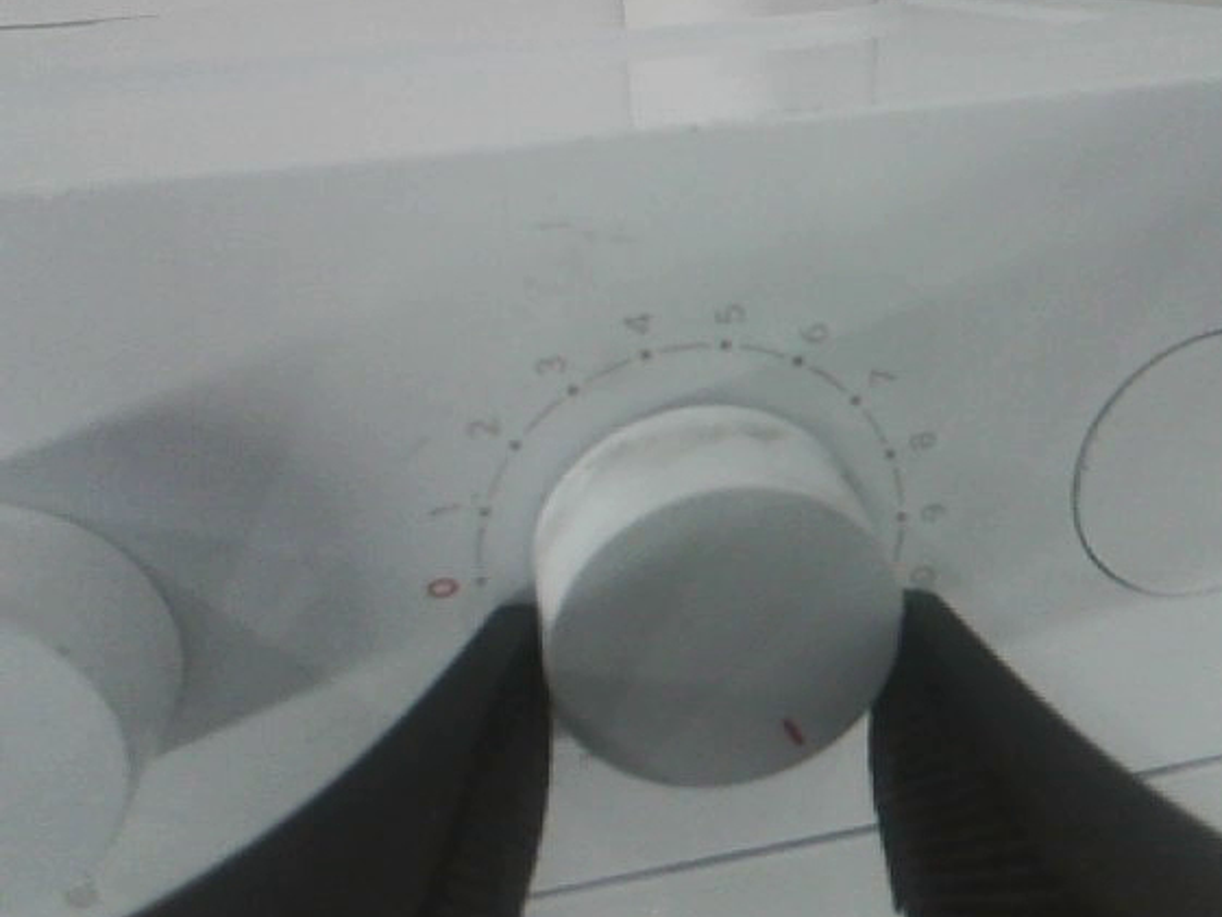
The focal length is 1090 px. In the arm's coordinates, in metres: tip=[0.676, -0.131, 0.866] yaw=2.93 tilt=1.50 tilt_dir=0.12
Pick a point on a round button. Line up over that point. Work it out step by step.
Round button: at (719, 597)
Going straight down, the gripper lands at: (700, 683)
Gap right in the image ≈ 0.003 m
Gap up in the image ≈ 0.018 m
Image right, in the arm's axes = (cos(yaw), sin(yaw)) = (cos(2.93), sin(2.93)) = (-0.978, 0.210)
Image up, in the arm's axes = (-sin(yaw), cos(yaw)) = (-0.210, -0.978)
Move = gap right · image right + gap up · image up = 0.003 · (-0.978, 0.210) + 0.018 · (-0.210, -0.978) = (-0.007, -0.017) m
Goal = tip + move = (0.676, -0.131) + (-0.007, -0.017) = (0.669, -0.148) m
Distance to move = √((-0.007)² + (-0.017)²) = 0.018 m
Already lined up (within 0.02 m)? 0.018 < 0.02, so yes
